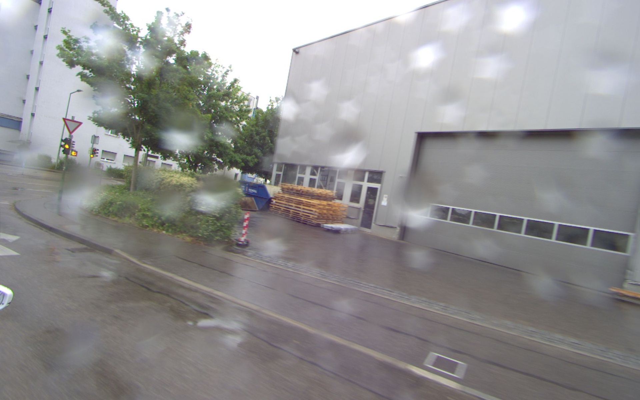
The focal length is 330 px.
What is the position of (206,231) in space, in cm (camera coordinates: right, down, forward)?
(-292, 56, 837)

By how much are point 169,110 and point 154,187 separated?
3.12 meters

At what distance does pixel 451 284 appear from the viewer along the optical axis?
7.94 metres

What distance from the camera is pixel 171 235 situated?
358 inches

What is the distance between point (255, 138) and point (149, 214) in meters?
18.4

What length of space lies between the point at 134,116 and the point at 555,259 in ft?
56.7

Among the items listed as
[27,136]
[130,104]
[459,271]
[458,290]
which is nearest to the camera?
[458,290]

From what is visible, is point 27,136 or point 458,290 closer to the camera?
point 458,290

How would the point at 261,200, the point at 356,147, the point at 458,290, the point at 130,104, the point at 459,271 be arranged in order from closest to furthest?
1. the point at 458,290
2. the point at 459,271
3. the point at 130,104
4. the point at 356,147
5. the point at 261,200

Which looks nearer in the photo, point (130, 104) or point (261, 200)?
point (130, 104)

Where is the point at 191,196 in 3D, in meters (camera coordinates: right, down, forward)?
(-3.90, -0.35, 9.85)

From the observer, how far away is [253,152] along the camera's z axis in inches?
1083

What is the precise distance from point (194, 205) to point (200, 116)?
25.2 feet

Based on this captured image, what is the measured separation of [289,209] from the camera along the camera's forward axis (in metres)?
17.2

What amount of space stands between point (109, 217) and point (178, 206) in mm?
2283

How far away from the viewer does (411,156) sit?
1560cm

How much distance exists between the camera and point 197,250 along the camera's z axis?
7.85 meters

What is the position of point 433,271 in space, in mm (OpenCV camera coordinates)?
(3127, 1676, 9217)

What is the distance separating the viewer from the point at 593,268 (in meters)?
10.7

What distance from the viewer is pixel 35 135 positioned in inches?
1401

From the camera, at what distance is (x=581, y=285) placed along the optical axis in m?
10.9

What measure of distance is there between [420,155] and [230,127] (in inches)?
677

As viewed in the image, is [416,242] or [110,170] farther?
[110,170]
